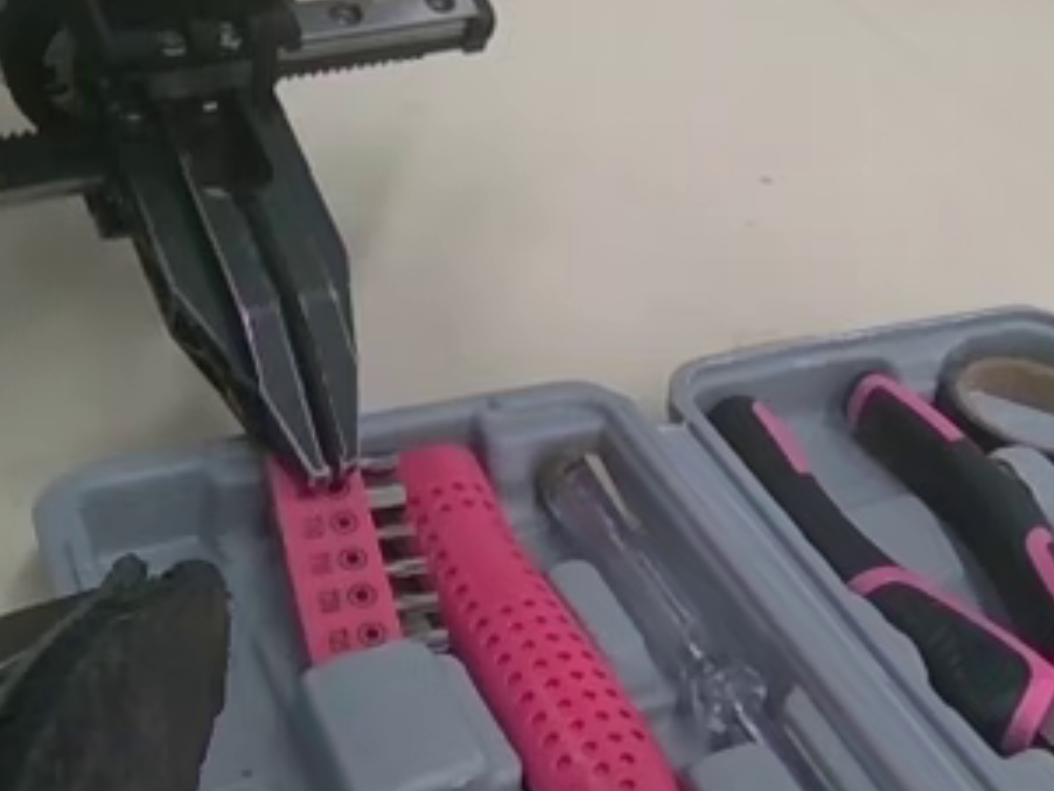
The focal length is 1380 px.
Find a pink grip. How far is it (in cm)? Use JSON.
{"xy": [597, 775], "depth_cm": 21.2}
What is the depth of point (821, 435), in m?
0.31
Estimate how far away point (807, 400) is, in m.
0.32
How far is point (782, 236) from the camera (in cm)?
40.2
